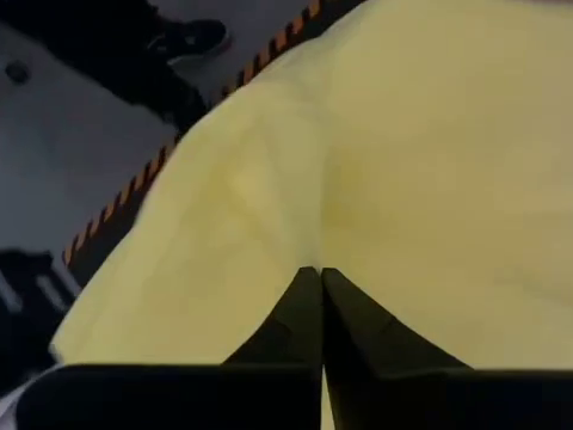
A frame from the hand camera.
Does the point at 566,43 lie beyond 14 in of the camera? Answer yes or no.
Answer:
No.
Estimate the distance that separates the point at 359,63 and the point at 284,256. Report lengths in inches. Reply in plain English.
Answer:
About 3.6 in.
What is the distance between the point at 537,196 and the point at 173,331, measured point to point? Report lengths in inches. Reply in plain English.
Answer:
About 6.0 in, straight-line.
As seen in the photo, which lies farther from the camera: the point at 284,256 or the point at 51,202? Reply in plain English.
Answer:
Farther: the point at 51,202
